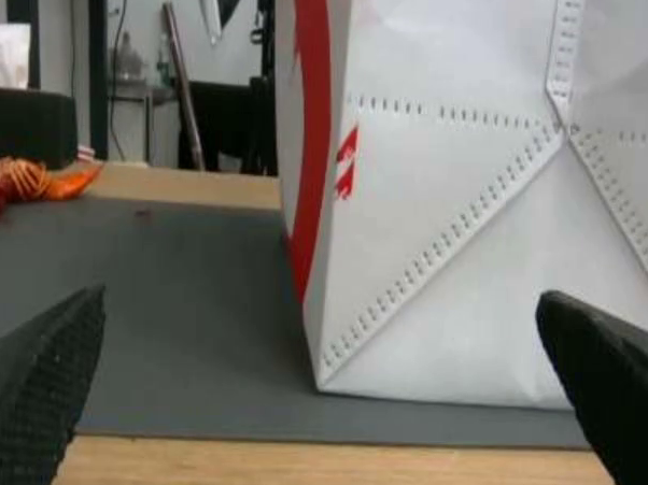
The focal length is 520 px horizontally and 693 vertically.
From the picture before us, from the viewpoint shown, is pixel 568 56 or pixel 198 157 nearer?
pixel 568 56

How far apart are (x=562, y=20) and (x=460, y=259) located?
0.273 feet

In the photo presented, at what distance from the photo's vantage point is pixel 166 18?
8.370 feet

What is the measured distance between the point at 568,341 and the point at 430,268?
0.367 feet

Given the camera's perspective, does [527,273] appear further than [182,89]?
No

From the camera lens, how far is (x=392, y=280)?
0.22 meters

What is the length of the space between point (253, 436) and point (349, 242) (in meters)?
0.07

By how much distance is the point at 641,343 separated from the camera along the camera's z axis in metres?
0.10

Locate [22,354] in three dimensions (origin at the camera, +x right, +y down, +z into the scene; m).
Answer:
(-0.053, 0.015, 0.086)

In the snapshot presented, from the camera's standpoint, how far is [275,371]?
239 mm

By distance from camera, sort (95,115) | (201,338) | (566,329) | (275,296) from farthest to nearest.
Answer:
(95,115) → (275,296) → (201,338) → (566,329)

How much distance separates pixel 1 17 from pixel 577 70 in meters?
1.00

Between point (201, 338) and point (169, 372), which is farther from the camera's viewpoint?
point (201, 338)

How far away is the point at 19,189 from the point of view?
1.583 feet

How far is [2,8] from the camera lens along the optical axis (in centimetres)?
90.7

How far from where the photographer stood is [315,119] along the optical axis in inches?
9.79

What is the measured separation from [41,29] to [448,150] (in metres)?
1.06

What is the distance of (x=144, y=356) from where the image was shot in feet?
0.77

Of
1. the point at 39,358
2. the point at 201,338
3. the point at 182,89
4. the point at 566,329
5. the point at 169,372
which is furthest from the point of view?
the point at 182,89

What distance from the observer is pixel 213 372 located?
0.23 m

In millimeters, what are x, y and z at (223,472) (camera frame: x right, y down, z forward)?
(-34, 58, 171)

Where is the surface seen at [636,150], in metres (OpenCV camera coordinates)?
(0.133, -0.029, 0.236)

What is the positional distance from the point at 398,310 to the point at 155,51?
2.63 metres
